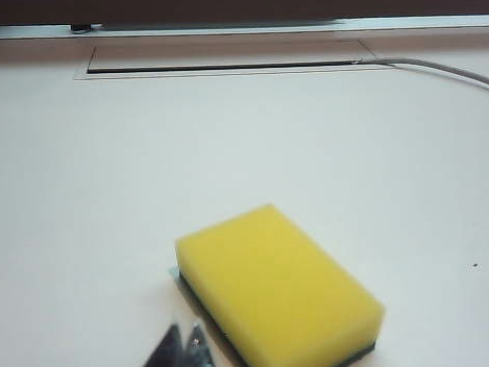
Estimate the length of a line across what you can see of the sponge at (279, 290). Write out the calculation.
Actual span ≈ 7.4 cm
Edge pixels: (224, 332), (328, 255)
Span in pixels = √((328 − 224)² + (332 − 255)²) = 129 px
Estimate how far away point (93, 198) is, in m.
0.370
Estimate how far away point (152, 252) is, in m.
0.320
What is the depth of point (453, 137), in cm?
45.8
